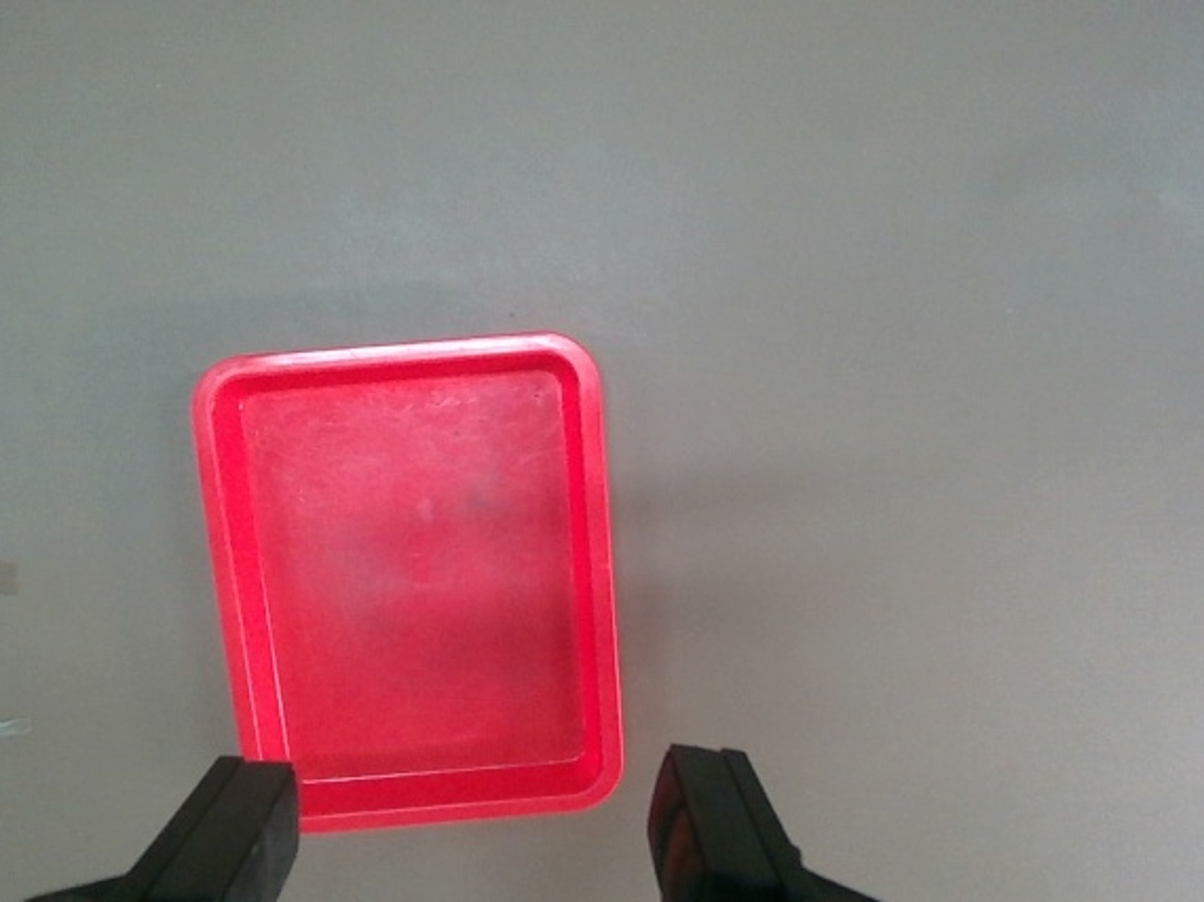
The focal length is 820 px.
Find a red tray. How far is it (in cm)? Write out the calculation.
Location: (408, 495)
Opposite edges: (392, 347), (429, 820)
Size in the image = sqrt((429 - 392)**2 + (820 - 347)**2) = 474 px
Actual size ~ 33.1 cm
Distance from the camera = focal length * actual size / size in the image = 820 * 33.1 / 474 = 57.3 cm
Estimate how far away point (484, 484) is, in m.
0.566
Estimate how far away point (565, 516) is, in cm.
57.1
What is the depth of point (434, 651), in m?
0.586
